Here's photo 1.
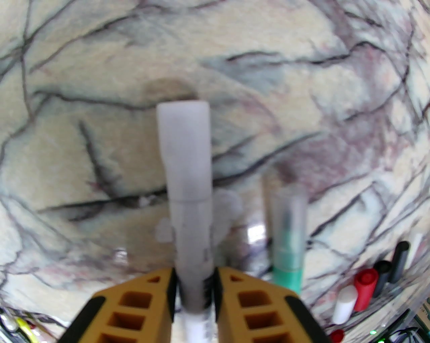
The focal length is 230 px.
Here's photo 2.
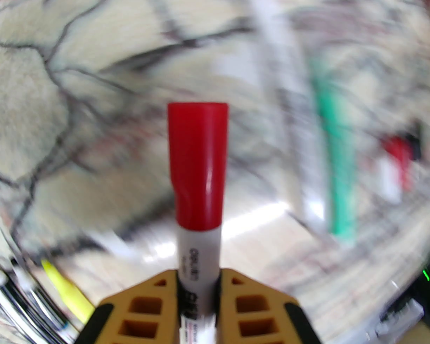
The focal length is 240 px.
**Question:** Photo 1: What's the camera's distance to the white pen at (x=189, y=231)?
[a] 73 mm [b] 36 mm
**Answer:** a

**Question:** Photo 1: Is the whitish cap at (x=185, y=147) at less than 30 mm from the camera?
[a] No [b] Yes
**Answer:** a

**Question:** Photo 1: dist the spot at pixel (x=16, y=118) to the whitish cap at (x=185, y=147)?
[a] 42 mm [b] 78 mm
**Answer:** b

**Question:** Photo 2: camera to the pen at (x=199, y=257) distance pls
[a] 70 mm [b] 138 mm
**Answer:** a

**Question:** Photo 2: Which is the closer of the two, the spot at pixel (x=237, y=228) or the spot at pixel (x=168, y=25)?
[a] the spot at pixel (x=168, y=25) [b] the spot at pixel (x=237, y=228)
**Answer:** a

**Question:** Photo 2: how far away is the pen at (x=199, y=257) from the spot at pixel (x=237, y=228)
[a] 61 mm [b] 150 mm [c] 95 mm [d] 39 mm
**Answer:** a

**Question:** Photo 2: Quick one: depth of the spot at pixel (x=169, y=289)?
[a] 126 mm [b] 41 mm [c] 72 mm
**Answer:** c

